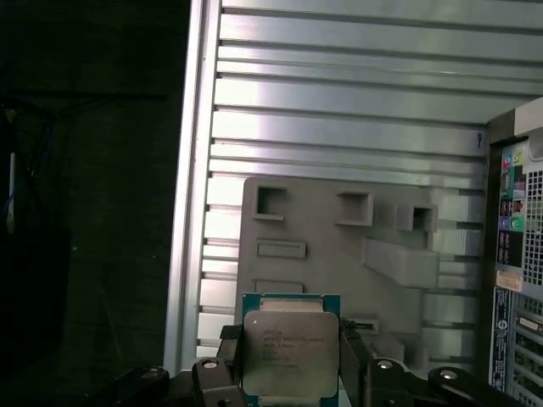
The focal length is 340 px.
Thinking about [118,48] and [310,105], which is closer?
[310,105]

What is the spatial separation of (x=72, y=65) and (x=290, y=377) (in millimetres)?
1440

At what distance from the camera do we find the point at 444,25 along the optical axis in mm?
403

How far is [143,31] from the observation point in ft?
4.03

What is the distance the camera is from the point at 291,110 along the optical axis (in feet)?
1.32

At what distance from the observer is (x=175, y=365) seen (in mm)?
391

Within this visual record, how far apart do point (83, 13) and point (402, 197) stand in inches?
54.44

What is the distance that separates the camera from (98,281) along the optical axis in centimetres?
122.0

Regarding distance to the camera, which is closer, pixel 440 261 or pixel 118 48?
pixel 440 261

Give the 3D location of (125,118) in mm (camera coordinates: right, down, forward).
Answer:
(-533, -327, 1234)

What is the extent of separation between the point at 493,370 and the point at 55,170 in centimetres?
138.8

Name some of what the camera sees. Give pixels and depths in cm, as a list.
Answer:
- case wall [517, 254]: 34.8 cm
- fixture plate [339, 245]: 39.1 cm
- cpu [291, 351]: 14.9 cm

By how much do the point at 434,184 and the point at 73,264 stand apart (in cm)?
125.3

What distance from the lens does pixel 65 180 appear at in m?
1.23

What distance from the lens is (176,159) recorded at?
1.23 meters

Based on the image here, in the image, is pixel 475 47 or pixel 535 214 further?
pixel 475 47

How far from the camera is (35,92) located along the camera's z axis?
1.13 meters

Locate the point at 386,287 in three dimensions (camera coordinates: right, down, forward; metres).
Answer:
(0.136, 0.094, 0.391)
